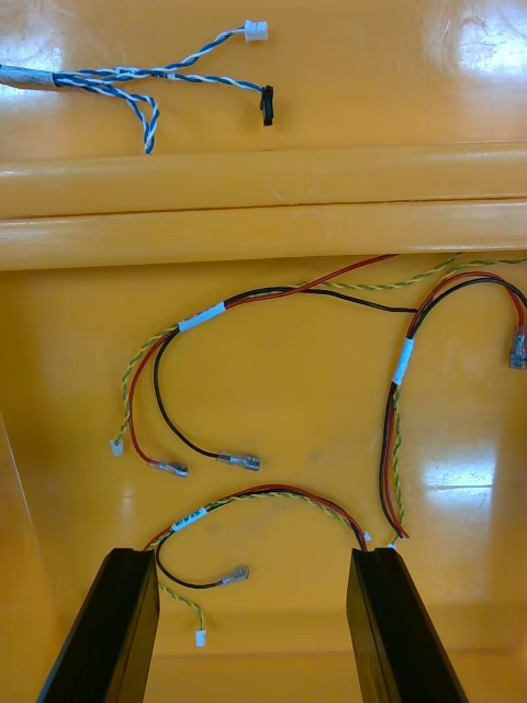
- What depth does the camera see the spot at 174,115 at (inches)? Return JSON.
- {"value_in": 6.8}
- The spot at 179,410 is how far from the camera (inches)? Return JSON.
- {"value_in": 8.7}
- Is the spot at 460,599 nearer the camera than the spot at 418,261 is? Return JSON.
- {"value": false}
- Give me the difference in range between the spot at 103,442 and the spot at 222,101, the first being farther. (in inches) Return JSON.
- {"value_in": 2.1}
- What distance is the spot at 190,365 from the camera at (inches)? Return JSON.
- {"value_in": 8.3}
